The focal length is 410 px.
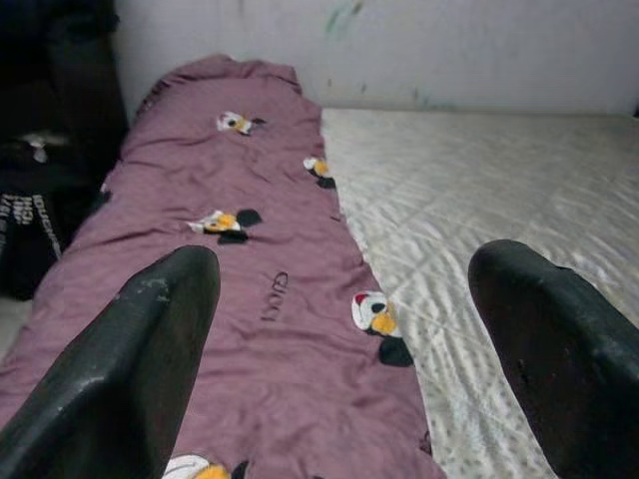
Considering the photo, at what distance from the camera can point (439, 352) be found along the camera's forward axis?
567 millimetres

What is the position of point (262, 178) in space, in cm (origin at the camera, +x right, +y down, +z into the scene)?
(-12.8, -13.4, 89.4)

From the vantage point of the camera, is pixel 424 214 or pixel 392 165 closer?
pixel 424 214

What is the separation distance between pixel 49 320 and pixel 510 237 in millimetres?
801

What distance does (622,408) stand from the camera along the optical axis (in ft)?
0.184

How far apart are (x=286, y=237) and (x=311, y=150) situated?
0.365 metres

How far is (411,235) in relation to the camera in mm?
799

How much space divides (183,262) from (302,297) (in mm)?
528

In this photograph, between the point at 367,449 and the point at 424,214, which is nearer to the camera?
the point at 367,449

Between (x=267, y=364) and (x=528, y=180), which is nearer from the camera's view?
(x=267, y=364)

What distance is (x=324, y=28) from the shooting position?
50.40 inches

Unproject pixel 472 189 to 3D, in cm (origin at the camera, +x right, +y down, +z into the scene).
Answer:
(36.6, -12.0, 97.3)

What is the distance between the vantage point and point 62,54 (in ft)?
3.141

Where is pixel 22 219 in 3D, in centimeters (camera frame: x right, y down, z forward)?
(-74.8, -5.0, 102.0)

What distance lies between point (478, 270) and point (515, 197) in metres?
0.959

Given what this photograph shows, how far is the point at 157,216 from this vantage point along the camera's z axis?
765mm

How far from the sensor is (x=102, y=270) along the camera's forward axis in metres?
0.639

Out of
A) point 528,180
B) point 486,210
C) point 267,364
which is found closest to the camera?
point 267,364

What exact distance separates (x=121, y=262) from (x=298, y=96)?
77.8 cm

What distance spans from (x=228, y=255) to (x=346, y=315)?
23.2 cm

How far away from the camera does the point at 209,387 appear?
479 millimetres

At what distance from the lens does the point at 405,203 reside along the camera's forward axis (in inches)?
35.44

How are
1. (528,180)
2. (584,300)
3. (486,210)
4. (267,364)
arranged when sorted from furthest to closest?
(528,180) → (486,210) → (267,364) → (584,300)
